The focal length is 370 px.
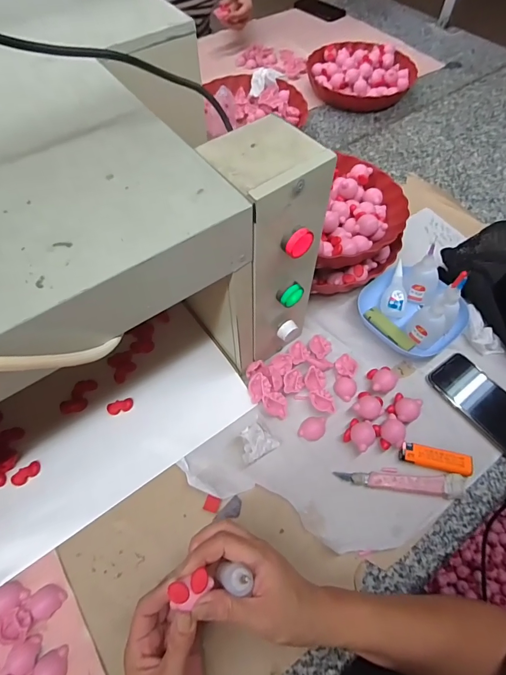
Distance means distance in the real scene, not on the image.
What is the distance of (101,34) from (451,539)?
0.67 m

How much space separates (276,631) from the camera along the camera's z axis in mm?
305

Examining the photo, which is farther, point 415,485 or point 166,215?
point 415,485

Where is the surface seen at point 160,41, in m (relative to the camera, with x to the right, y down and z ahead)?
(-0.105, -0.335, 0.421)

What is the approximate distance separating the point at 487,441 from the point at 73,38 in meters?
0.66

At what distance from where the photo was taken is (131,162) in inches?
11.74

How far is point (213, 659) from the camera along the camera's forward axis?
35.9 cm

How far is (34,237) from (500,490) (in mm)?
532

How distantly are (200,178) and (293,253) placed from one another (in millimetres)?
101

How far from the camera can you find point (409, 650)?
1.062 feet

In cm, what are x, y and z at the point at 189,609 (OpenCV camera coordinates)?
(-5.1, 21.5, 29.5)

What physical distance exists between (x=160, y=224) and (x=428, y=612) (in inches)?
16.16

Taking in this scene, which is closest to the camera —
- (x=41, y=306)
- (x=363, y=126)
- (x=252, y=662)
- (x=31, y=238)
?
(x=41, y=306)

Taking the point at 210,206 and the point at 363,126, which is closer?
the point at 210,206

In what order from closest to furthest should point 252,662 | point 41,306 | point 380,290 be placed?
point 41,306 < point 252,662 < point 380,290

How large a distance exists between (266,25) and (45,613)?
138.6 centimetres

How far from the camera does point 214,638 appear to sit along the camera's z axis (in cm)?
36.7

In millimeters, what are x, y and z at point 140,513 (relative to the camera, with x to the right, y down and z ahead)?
(-128, 200, 423)

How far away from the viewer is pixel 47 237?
25.7 cm

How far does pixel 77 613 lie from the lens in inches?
14.84

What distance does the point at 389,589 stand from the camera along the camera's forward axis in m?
0.39

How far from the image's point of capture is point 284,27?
1047mm

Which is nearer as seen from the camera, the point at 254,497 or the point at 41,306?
the point at 41,306
